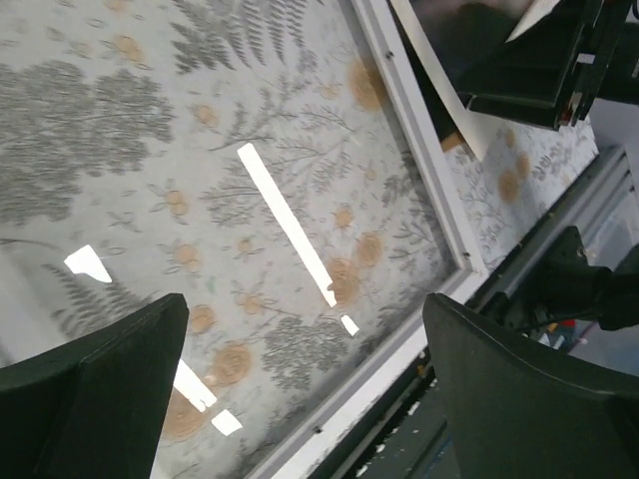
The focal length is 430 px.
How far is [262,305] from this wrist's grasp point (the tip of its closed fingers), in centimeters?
16.4

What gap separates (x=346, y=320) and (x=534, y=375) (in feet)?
0.908

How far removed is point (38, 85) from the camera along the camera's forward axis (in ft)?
0.758

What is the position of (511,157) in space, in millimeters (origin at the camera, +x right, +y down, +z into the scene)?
(219, -94, 492)

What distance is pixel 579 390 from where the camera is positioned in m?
0.065

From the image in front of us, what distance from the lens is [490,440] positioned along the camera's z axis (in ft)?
0.312

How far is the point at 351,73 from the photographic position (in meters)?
0.358

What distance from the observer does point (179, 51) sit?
0.276 meters

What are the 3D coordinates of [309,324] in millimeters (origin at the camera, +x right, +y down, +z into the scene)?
(-8, 66, 330)

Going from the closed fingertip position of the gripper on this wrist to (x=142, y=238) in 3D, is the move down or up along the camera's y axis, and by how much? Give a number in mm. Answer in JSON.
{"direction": "up", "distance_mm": 21}

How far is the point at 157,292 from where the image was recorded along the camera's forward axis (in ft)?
0.869

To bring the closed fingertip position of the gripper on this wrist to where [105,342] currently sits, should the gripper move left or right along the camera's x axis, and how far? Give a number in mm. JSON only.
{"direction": "left", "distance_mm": 44}

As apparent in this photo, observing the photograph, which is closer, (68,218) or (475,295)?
(68,218)

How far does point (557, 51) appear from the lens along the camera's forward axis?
31.3 cm

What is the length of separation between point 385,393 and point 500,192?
259mm

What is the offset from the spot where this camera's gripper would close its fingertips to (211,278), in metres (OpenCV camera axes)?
(-0.068, 0.006, 0.137)

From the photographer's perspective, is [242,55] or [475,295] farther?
[475,295]

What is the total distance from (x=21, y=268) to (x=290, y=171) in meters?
0.181

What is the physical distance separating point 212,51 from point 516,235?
1.257 ft

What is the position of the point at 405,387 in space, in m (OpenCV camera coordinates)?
(0.078, 0.135, 0.389)

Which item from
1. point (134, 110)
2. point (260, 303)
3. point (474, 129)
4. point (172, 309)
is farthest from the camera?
point (474, 129)

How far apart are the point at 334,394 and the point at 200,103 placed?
231mm

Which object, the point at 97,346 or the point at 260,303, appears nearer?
the point at 97,346

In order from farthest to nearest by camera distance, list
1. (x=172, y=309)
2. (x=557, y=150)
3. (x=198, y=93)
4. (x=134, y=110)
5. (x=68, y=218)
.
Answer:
(x=557, y=150) → (x=198, y=93) → (x=134, y=110) → (x=68, y=218) → (x=172, y=309)

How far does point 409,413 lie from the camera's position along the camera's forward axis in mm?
390

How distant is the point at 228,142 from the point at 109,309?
13.2 centimetres

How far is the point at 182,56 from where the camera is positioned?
0.908ft
